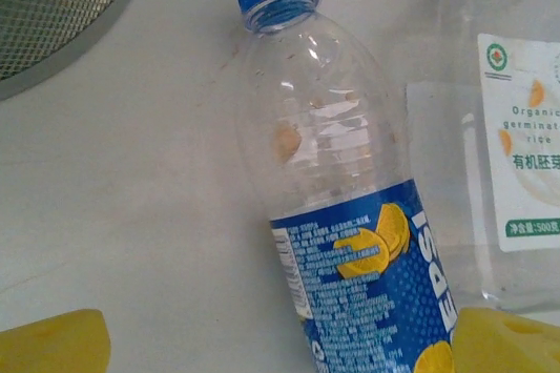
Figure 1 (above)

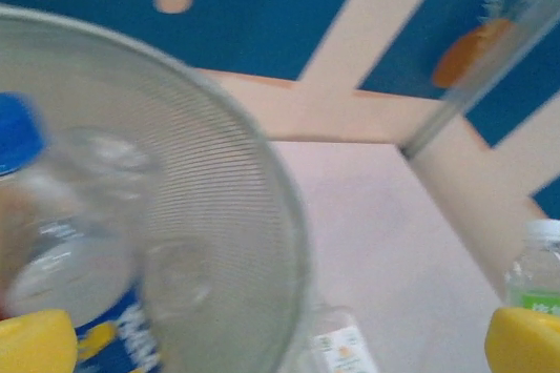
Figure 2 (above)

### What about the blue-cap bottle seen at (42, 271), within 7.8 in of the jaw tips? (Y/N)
Y

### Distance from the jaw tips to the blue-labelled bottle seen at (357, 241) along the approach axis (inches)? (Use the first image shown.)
1.7 in

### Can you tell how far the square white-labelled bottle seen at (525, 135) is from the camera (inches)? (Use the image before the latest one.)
6.5 in

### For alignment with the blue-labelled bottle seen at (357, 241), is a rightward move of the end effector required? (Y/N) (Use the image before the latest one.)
Y

